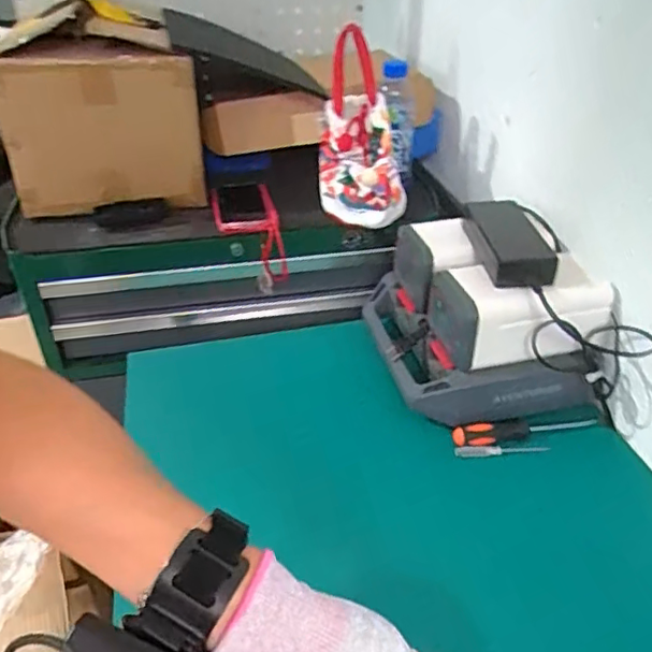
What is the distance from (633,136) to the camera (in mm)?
1008

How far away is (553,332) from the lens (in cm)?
74.1

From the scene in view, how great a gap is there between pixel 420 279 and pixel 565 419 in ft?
0.85

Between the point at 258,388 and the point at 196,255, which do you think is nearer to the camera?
the point at 196,255

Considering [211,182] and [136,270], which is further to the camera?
[211,182]

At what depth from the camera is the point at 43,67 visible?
805 mm

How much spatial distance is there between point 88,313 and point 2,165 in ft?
2.27

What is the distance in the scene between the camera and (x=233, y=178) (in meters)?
1.07

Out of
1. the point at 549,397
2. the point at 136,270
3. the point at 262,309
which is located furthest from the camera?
the point at 262,309

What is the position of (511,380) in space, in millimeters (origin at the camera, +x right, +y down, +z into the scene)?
(222, 66, 738)

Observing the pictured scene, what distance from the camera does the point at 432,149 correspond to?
1.20 m

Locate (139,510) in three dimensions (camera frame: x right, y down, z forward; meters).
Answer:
(-0.092, 0.091, 0.302)

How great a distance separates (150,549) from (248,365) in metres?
0.70

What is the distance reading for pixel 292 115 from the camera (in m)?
0.99

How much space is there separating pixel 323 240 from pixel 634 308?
1.646ft

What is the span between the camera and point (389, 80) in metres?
0.97

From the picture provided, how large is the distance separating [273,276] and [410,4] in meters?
0.79

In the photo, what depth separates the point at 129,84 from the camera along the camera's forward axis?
84.6 cm

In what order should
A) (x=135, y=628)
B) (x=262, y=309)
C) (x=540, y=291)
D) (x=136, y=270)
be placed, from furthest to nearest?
1. (x=262, y=309)
2. (x=136, y=270)
3. (x=540, y=291)
4. (x=135, y=628)

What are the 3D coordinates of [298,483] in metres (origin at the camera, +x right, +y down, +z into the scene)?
(-0.049, 0.276, 1.077)

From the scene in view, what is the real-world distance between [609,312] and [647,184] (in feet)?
1.46

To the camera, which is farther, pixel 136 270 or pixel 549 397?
pixel 136 270

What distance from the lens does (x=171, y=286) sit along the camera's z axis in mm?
963
